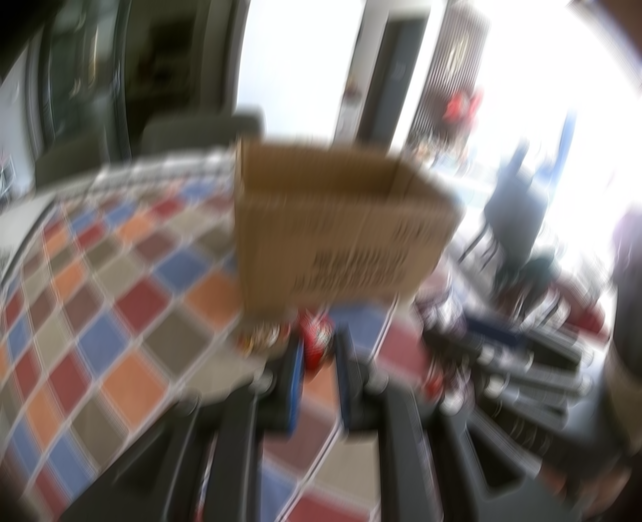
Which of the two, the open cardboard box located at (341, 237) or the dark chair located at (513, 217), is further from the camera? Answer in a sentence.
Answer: The dark chair is the more distant one.
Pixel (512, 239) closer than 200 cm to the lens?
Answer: yep
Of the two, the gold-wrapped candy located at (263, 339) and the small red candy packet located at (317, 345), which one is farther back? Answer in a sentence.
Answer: The gold-wrapped candy is the more distant one.
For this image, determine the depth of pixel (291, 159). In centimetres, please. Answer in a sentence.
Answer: It's roughly 28.1 cm from the lens.
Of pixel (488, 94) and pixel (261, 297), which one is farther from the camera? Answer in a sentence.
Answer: That's pixel (488, 94).
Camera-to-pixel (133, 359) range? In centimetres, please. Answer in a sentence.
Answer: That's 20.0 cm.
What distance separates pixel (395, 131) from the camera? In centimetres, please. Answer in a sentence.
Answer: It's 234.6 cm away.
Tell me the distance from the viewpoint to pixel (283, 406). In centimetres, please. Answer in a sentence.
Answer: The depth is 6.7 cm.
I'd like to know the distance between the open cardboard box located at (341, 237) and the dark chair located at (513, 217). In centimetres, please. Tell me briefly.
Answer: Close to 130.7 cm.
